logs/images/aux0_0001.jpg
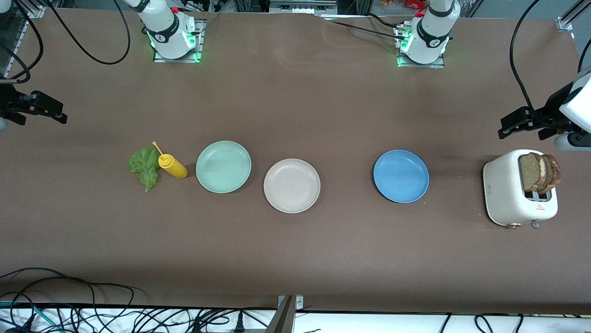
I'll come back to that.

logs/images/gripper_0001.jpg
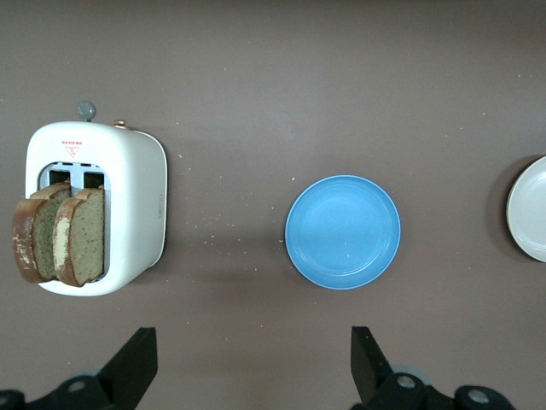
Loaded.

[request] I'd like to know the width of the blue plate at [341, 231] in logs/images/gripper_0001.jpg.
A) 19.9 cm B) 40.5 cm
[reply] A) 19.9 cm
